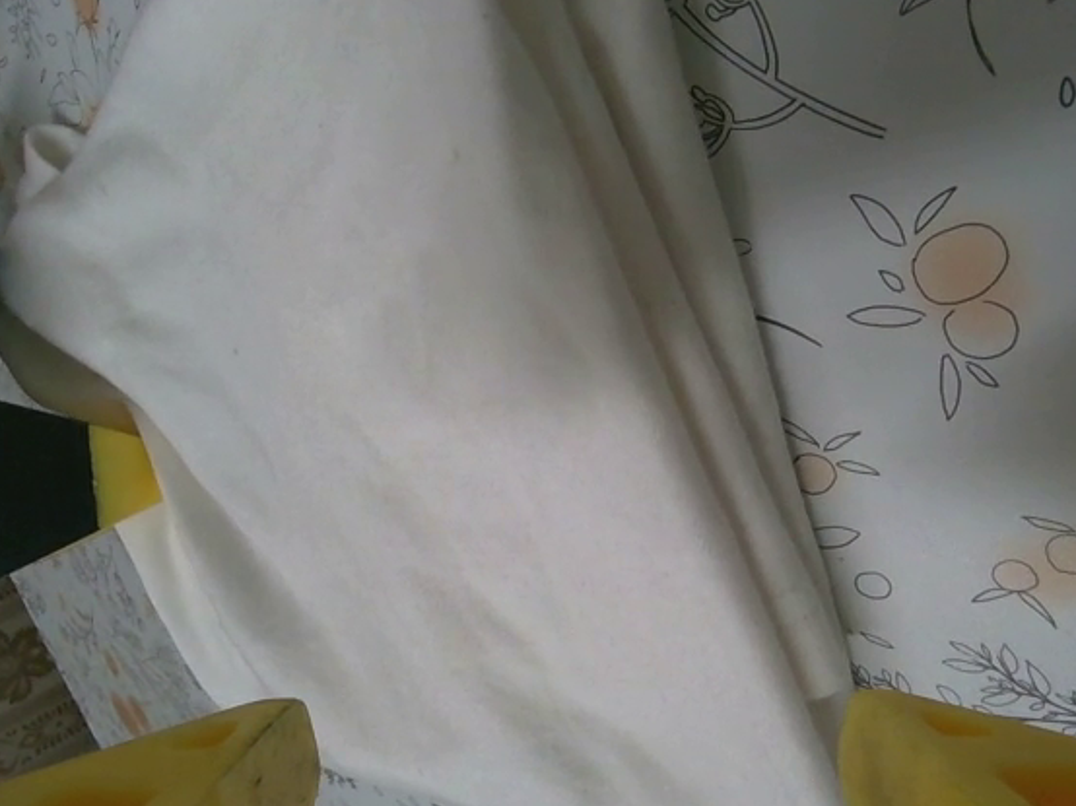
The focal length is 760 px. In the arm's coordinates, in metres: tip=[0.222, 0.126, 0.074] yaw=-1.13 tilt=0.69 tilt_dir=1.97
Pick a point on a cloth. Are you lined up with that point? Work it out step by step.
Cloth: at (428, 364)
Where the gripper would land if lowered straight down: (771, 546)
Error right in the image ≈ -0.074 m
Error up in the image ≈ 0.021 m
Image right, in the arm's axes = (cos(yaw), sin(yaw)) = (cos(-1.13), sin(-1.13)) = (0.427, -0.904)
Image up, in the arm's axes = (-sin(yaw), cos(yaw)) = (0.904, 0.427)
Move = error right × image right + error up × image up = -0.074 × (0.427, -0.904) + 0.021 × (0.904, 0.427) = (-0.013, 0.076) m
Target = tip + move = (0.222, 0.126) + (-0.013, 0.076) = (0.209, 0.202) m
Distance to move = √((-0.013)² + 0.076²) = 0.077 m
Lined up (within 0.02 m)? 0.077 ≥ 0.02, so no
